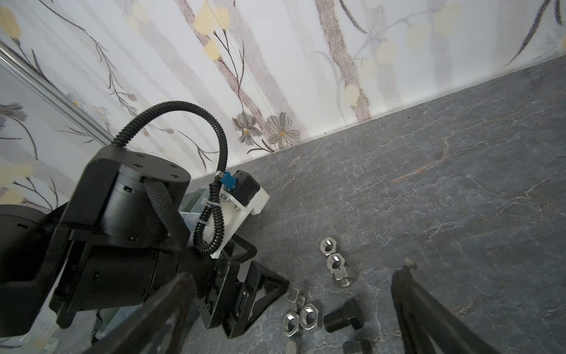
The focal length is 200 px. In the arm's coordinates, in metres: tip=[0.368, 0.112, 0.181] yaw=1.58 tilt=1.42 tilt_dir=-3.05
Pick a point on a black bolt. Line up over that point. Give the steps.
Black bolt: pixel (346, 316)
Spot straight below the gripper: below the image
Gap right in the image ≈ -0.017 m
Gap up in the image ≈ 0.037 m
Image right, in the arm's axes = (cos(yaw), sin(yaw)) = (cos(1.58), sin(1.58)) = (-0.009, 1.000)
Image up, in the arm's axes = (-sin(yaw), cos(yaw)) = (-1.000, -0.009)
Move = gap right · image right + gap up · image up = -0.017 · (-0.009, 1.000) + 0.037 · (-1.000, -0.009) = (-0.037, -0.017) m
New position = tip + move = (0.368, 0.112) + (-0.037, -0.017) = (0.331, 0.095) m
Length of the move = √((-0.037)² + (-0.017)²) = 0.041 m
Lined up before moving (within 0.02 m)? 0.041 ≥ 0.02, so no
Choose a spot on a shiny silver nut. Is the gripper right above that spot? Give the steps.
Shiny silver nut: pixel (311, 316)
Spot straight below the gripper: below the image
Gap right in the image ≈ -0.066 m
Gap up in the image ≈ 0.053 m
Image right, in the arm's axes = (cos(yaw), sin(yaw)) = (cos(1.58), sin(1.58)) = (-0.009, 1.000)
Image up, in the arm's axes = (-sin(yaw), cos(yaw)) = (-1.000, -0.009)
Move = gap right · image right + gap up · image up = -0.066 · (-0.009, 1.000) + 0.053 · (-1.000, -0.009) = (-0.052, -0.066) m
New position = tip + move = (0.368, 0.112) + (-0.052, -0.066) = (0.316, 0.046) m
Length of the move = √((-0.052)² + (-0.066)²) = 0.084 m
Lined up (within 0.02 m)? 0.084 ≥ 0.02, so no
